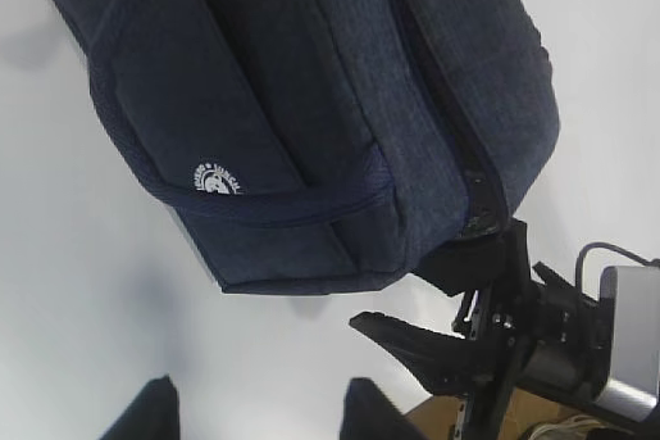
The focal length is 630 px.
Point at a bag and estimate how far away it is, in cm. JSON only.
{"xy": [331, 123], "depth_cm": 25.0}
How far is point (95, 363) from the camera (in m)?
0.379
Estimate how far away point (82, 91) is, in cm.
37.4
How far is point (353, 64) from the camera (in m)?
0.243
